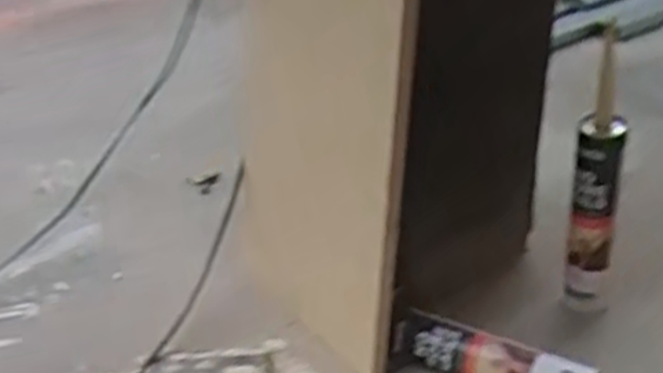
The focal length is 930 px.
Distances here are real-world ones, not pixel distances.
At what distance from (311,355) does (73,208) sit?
0.347 m

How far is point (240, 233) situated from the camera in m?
0.974

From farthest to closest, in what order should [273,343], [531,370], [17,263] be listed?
[17,263] > [273,343] > [531,370]

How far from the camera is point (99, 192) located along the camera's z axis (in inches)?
43.32

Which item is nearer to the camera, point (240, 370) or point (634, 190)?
point (240, 370)

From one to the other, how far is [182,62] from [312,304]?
16.06 inches

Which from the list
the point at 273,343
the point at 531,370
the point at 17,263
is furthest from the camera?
the point at 17,263

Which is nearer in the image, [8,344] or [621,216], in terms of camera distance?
[8,344]

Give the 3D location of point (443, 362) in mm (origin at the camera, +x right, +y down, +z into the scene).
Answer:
(107, 168, 883)

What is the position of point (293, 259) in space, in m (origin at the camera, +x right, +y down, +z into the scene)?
(-0.039, 0.076, 0.969)

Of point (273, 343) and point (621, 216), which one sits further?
point (621, 216)

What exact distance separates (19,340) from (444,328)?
0.456 meters

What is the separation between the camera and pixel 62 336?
3.379ft

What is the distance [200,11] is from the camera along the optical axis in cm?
111.9

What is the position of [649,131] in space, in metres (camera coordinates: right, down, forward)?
(0.461, -0.080, 1.342)

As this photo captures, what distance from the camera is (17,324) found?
1005mm

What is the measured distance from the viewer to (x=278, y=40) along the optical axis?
892 mm

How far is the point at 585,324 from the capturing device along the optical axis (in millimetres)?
970

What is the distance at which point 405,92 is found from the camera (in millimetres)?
761

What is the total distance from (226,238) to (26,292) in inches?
9.34

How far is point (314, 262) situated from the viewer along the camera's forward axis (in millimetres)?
967

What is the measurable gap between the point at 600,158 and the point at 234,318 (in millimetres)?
395

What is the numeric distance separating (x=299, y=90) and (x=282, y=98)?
0.021m
